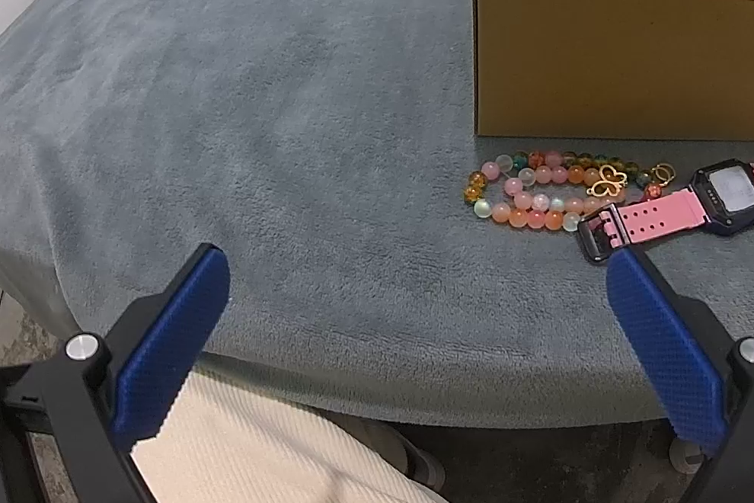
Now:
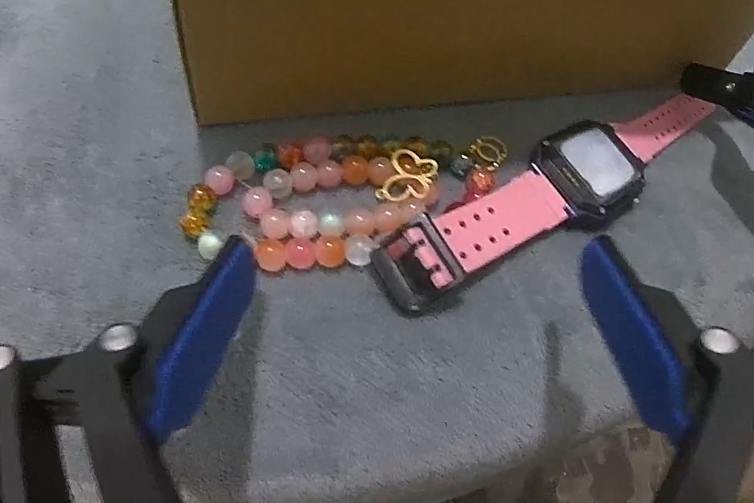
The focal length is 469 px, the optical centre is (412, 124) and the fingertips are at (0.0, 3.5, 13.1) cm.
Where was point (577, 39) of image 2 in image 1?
[732, 102]
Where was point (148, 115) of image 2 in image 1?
[441, 125]
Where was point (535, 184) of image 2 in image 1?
[687, 197]
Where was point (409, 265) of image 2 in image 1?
[599, 234]
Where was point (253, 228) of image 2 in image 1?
[509, 201]
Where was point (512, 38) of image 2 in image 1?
[686, 100]
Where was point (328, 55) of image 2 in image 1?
[568, 101]
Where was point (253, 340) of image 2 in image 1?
[500, 263]
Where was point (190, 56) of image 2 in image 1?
[480, 94]
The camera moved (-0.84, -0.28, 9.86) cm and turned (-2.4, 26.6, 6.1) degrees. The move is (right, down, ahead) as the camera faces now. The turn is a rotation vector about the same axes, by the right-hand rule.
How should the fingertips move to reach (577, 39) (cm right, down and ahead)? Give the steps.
Match in image 1: (732, 102)
Lens distortion: too large to triangulate
Depth ≈ 18.3 cm
Right of the camera ≈ 6.8 cm
Down from the camera ≈ -3.5 cm
Offset = (right, down, depth) - fingertips = (6.8, -3.5, 18.3) - (0.0, 3.5, 13.1) = (6.8, -7.0, 5.2) cm
Is that point where the fingertips would close? no
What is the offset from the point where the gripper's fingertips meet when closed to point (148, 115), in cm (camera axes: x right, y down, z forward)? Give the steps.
Match in image 1: (441, 125)
Lens distortion: too large to triangulate
Depth ≈ 16.4 cm
Right of the camera ≈ -10.4 cm
Down from the camera ≈ -0.3 cm
Offset = (right, down, depth) - fingertips = (-10.4, -0.3, 16.4) - (0.0, 3.5, 13.1) = (-10.4, -3.8, 3.3) cm
Is that point where the fingertips would close? no
